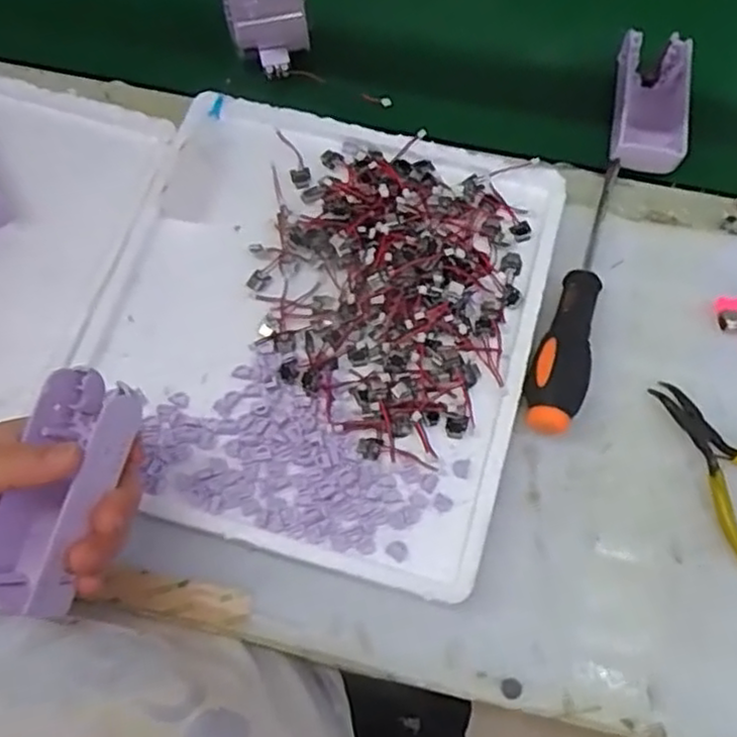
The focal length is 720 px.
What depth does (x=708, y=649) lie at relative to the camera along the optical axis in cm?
38.2

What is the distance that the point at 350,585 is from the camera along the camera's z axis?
1.306 feet

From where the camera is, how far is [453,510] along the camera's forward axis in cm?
39.6

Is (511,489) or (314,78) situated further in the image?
(314,78)

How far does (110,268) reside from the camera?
0.45 m

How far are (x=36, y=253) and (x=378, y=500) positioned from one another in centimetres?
26.6

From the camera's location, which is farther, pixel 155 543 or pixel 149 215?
pixel 149 215

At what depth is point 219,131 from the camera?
1.557ft

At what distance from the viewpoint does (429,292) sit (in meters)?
0.42

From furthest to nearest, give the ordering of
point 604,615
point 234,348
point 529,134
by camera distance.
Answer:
1. point 529,134
2. point 234,348
3. point 604,615

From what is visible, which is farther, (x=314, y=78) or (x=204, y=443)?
(x=314, y=78)

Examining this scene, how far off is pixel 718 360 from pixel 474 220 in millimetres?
172

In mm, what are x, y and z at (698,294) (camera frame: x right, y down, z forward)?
(207, -47, 453)

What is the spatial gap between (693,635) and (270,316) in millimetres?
294

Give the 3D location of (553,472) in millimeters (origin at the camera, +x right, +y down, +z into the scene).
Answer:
(107, 60, 415)

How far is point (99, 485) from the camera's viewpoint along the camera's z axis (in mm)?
320

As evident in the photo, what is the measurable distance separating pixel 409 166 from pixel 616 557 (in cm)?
27.2

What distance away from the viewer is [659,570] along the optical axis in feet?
1.30

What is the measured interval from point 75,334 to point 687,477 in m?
0.37

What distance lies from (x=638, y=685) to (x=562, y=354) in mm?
179

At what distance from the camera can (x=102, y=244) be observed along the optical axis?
0.45 meters

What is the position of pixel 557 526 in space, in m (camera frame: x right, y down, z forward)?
(0.107, 0.089, 0.406)

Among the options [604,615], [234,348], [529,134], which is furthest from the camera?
[529,134]
